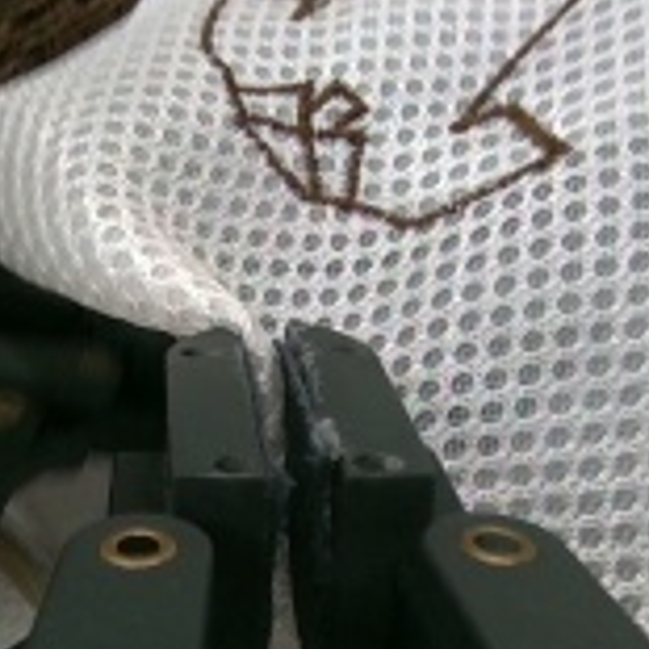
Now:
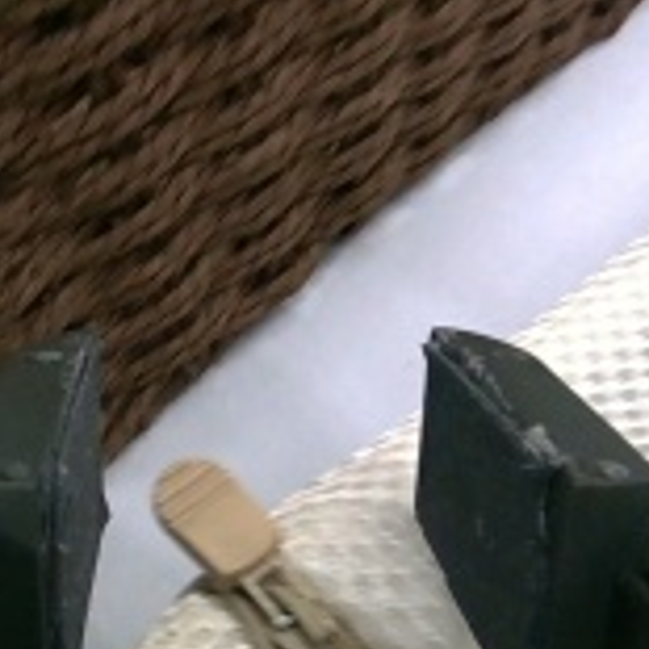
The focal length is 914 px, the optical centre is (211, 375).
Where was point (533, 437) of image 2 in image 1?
on the gripper
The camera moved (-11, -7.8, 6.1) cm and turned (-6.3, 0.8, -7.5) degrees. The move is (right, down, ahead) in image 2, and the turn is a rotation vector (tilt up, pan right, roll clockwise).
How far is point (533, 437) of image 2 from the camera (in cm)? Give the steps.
In image 1: it moves with the camera, so can't triangulate
Estimated depth ≈ 7.7 cm
